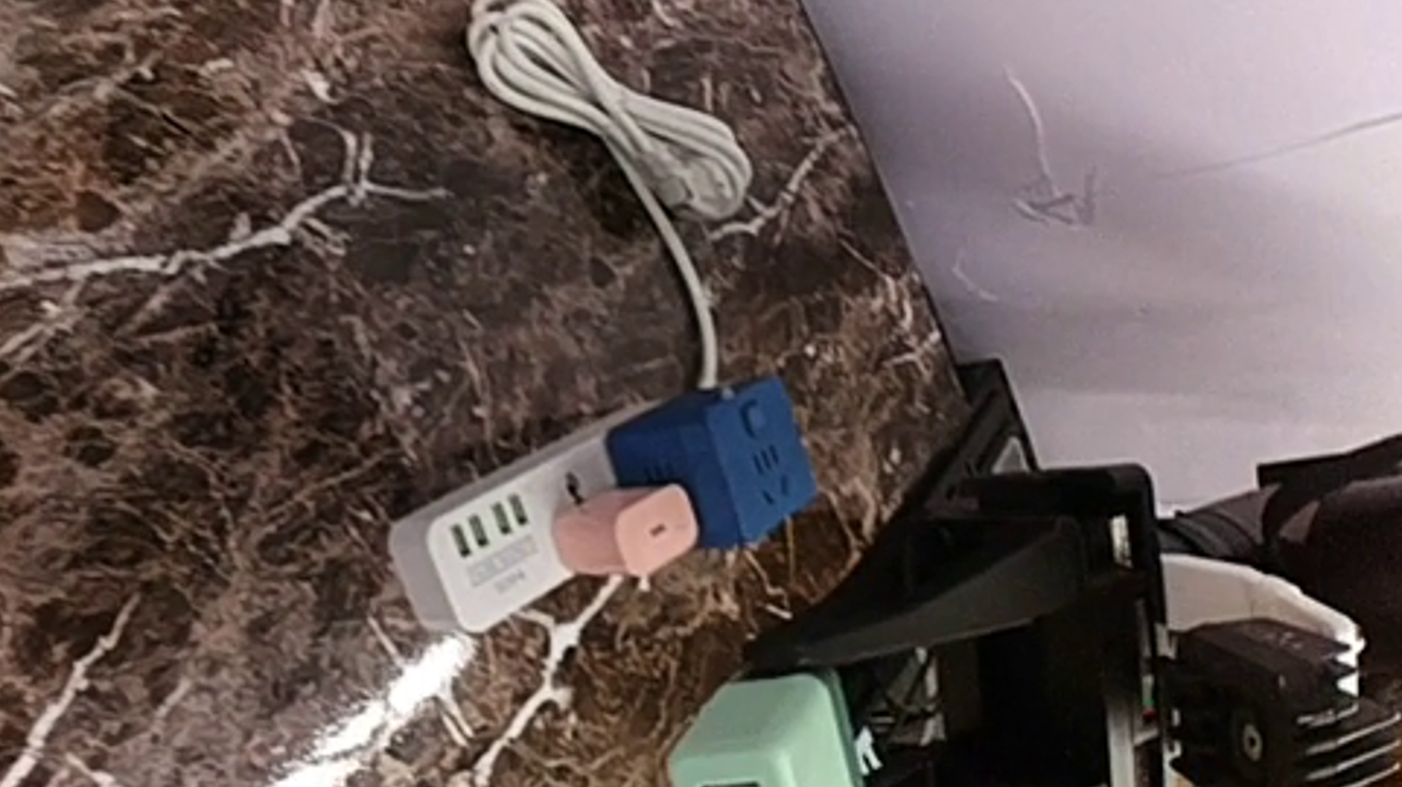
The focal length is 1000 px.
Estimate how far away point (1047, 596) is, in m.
0.216
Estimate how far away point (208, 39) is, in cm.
35.0
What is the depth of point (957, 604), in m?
0.214
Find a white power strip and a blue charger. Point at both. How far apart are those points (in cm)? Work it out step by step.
White power strip: pixel (473, 558), depth ≈ 38.5 cm
Blue charger: pixel (727, 441), depth ≈ 40.8 cm
Gap across the image ≈ 11.0 cm
Depth gap = 40.8 - 38.5 = 2.3 cm
Distance = sqrt(gap across the image^2 + depth gap^2) = sqrt(11.0^2 + 2.3^2) = 11.2 cm
